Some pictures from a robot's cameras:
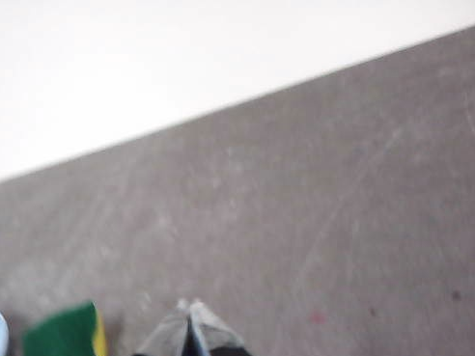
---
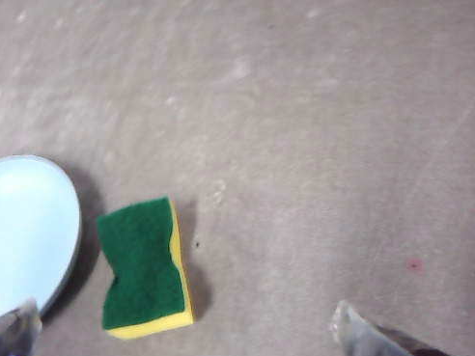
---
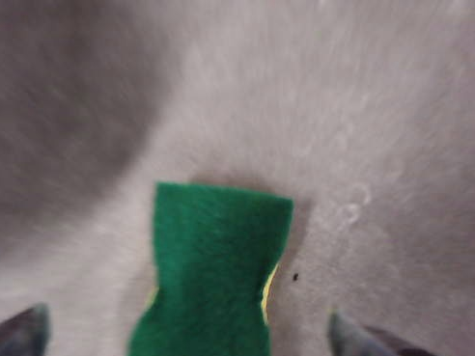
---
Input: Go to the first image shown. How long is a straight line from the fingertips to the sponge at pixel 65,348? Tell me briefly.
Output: About 23.1cm from the sponge at pixel 65,348.
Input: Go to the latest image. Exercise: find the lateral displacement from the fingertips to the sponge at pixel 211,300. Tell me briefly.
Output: 1.0cm right.
